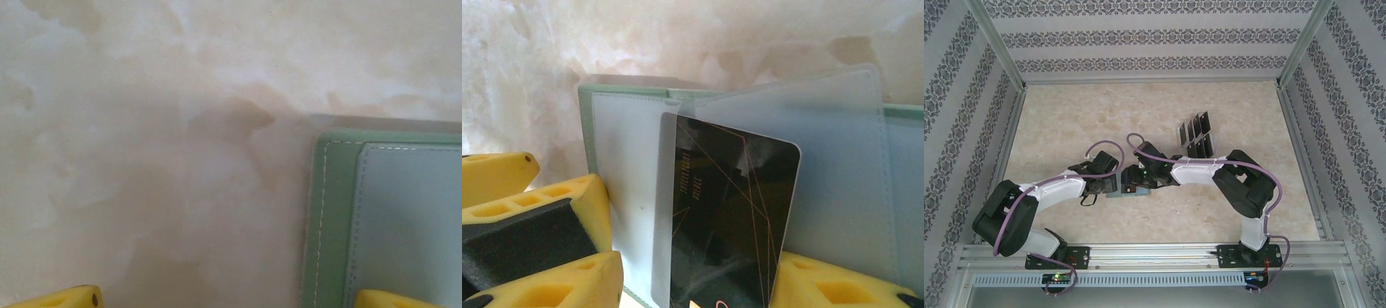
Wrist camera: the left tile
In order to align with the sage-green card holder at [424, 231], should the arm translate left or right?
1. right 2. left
1. right
